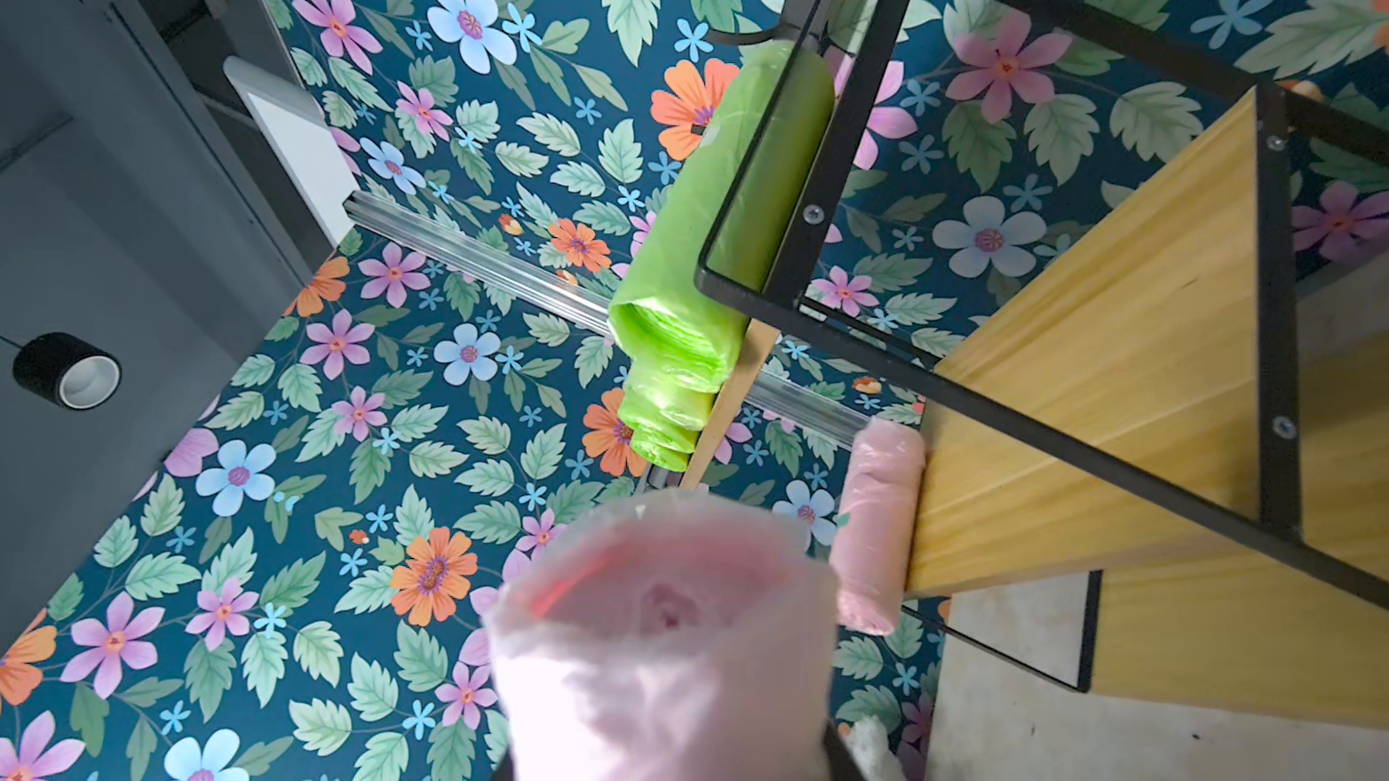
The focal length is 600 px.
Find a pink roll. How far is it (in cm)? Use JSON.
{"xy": [884, 473], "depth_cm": 44.0}
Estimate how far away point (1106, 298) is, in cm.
31.5
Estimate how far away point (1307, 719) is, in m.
0.31
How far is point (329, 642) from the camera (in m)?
0.64
